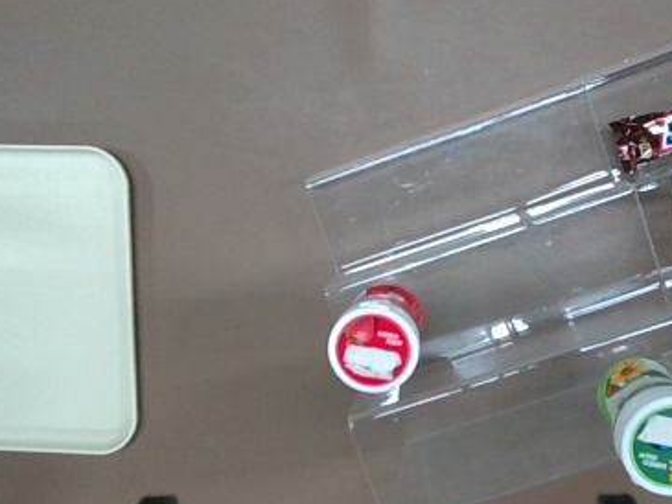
For the log: distance between point <639, 21> and point <652, 133>, in cm? Tell me briefly.
Answer: Around 11cm.
which is nearer, point <21, 431> or point <652, 133>
Tell me briefly.
Answer: Going with point <652, 133>.
Tell me the distance from the viewpoint to point <254, 319>. Measure in cm. Tell me briefly.
Answer: I'd say 61cm.
Does the camera see point <137, 284> at a greater distance than point <639, 21>?
Answer: yes
How far away from the viewer does point <80, 267> sit, in cm? Tell me briefly.
Answer: The depth is 64cm.
Estimate how far from the lens point <363, 83> is. Measure in cm. Tell me briefly.
Answer: Approximately 57cm.
Tell me how far it is between point <21, 431> and point <137, 284>. Measure in cm. Tell me briefly.
Answer: It comes to 17cm.
